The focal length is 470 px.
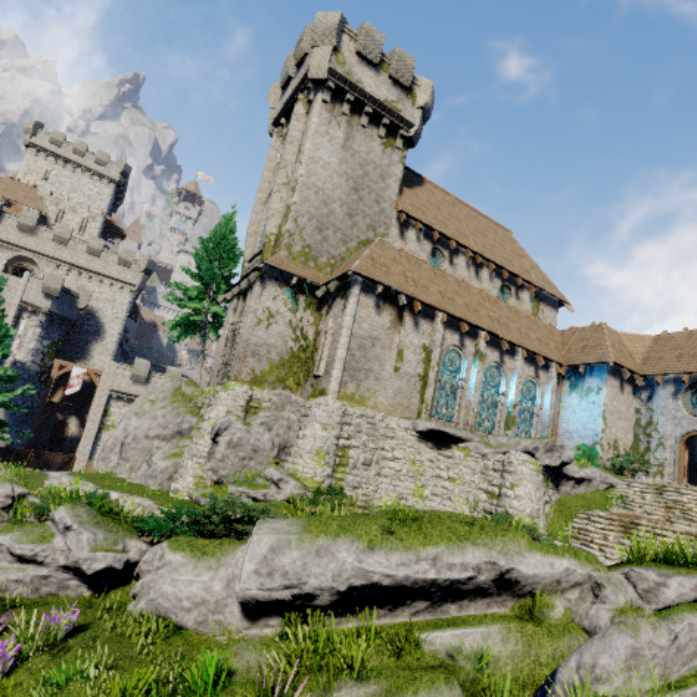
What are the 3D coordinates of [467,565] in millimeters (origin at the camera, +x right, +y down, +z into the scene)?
(2283, 4129, 8681)

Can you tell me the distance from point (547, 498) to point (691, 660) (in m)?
13.0

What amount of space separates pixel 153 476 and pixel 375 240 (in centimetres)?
1490

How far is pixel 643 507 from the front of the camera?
19332 millimetres

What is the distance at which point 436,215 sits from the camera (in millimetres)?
29248

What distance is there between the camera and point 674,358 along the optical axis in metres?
25.6

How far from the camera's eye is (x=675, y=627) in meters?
6.29

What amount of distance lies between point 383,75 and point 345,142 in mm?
4778

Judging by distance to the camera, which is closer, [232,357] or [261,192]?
[232,357]

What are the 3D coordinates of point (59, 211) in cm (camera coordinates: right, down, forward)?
(-3593, -1700, 6189)

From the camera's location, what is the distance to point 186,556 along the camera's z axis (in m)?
10.3

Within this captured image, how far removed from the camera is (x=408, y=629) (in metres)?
8.57

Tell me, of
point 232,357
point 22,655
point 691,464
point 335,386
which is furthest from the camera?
point 691,464

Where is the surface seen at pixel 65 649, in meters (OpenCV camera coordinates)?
(-5.02, 5.36, 8.42)

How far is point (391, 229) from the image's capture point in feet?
87.7

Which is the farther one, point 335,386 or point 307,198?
point 307,198

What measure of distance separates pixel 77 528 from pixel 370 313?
47.2 feet

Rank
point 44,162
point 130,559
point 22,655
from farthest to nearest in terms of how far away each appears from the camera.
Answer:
point 44,162
point 130,559
point 22,655

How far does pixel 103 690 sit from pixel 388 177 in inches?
1008

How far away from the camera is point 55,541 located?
10559 millimetres

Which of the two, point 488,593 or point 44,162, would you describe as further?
point 44,162

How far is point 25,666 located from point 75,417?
154 ft

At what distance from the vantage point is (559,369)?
27.1 m
